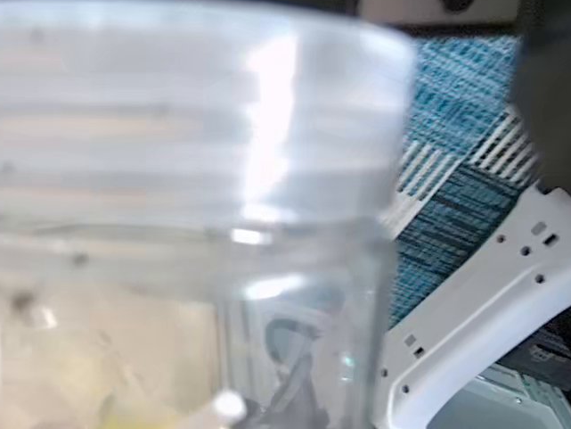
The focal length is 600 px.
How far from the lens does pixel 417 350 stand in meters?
0.461

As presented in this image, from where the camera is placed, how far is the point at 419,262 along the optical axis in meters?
0.823

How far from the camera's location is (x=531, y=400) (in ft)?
3.147

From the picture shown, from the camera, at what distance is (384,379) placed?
46.9cm

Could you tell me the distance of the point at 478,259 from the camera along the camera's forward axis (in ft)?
1.487

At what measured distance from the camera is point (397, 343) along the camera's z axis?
18.60 inches
